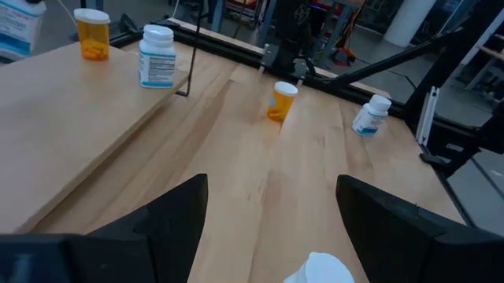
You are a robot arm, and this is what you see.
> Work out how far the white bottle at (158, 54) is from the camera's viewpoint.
I'd say 35.9 cm.
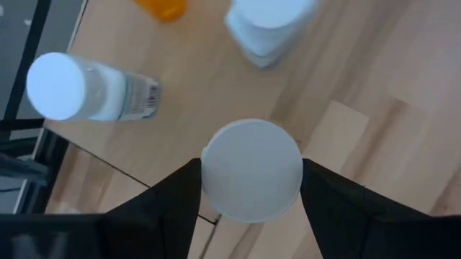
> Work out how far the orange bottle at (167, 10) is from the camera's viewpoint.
I'd say 18.5 cm.
